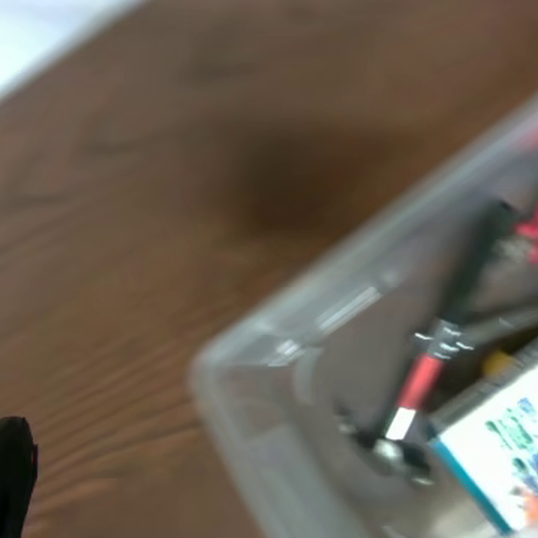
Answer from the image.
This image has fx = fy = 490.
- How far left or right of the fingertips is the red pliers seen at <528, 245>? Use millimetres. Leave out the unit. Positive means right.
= 142
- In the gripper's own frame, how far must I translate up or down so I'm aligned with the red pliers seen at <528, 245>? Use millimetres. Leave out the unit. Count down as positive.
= 53
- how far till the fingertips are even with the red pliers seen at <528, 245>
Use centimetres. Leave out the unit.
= 22.2
